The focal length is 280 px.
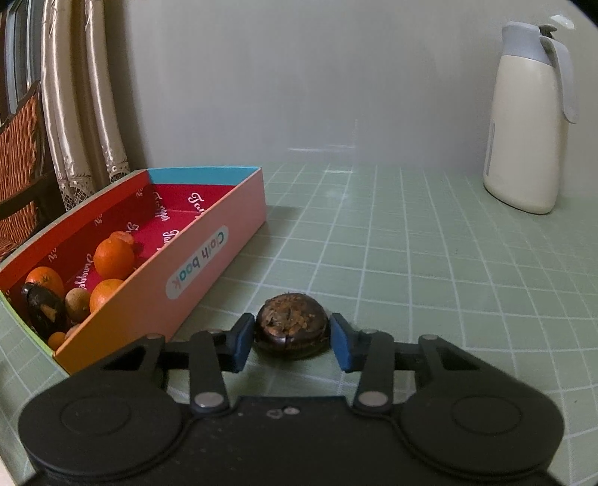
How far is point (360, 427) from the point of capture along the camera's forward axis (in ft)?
0.156

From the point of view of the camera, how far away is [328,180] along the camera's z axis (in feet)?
1.217

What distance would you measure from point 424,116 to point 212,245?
1.263 feet

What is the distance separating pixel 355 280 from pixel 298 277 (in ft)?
0.141

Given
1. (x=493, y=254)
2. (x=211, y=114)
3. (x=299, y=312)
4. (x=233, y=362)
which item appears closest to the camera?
(x=233, y=362)

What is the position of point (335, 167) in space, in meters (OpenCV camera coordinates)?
(0.067, -0.135, 0.413)

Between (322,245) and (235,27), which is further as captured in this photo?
(235,27)

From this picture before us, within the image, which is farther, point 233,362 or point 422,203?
point 422,203

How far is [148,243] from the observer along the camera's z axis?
26.1 centimetres

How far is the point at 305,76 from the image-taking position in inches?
15.60

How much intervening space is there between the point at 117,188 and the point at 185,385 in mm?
243

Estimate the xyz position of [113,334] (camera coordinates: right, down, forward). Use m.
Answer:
(-0.090, 0.040, 0.114)

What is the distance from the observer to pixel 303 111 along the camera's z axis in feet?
1.421

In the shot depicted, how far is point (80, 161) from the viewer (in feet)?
1.618

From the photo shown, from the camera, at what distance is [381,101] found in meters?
0.381

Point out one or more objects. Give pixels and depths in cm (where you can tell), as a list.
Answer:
- plain grey wall (318, 75): 38.9 cm
- grey lid (521, 42)

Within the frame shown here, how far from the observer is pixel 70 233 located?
0.213 metres

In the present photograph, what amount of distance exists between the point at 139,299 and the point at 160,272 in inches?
0.83
